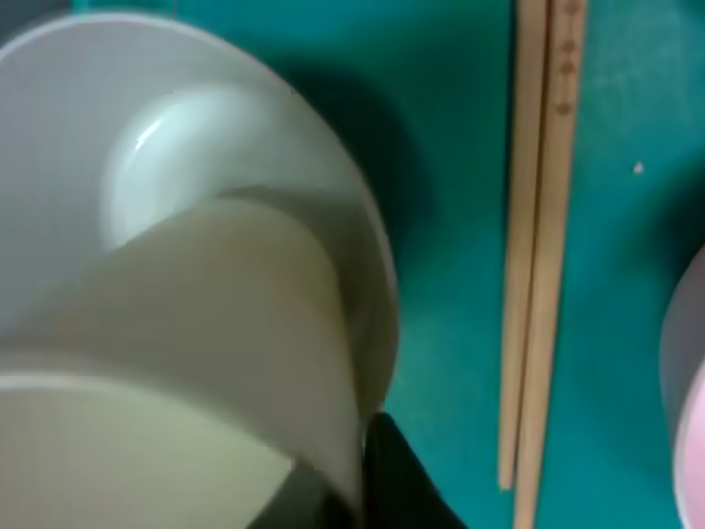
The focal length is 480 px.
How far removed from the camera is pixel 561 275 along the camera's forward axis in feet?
0.433

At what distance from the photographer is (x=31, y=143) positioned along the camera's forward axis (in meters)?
0.126

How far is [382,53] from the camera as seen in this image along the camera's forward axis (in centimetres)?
12.5

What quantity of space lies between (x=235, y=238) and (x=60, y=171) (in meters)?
0.065

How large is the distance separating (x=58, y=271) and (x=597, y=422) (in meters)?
0.168

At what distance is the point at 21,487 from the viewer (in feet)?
0.300

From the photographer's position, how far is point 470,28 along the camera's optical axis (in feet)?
0.388

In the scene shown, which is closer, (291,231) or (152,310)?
(152,310)

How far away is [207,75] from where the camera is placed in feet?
0.416

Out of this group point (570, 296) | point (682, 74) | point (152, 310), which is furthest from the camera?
point (570, 296)

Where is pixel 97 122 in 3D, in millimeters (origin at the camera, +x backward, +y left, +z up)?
(-132, 71, 39)

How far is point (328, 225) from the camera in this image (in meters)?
0.136

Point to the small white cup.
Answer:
(171, 366)

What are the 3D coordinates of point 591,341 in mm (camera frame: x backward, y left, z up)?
(-136, -69, -22)

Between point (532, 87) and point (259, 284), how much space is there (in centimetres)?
8.1

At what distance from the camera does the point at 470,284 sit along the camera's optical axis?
140mm

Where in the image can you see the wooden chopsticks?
[536, 252]

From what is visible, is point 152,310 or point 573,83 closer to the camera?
point 152,310

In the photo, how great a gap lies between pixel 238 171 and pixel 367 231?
42mm
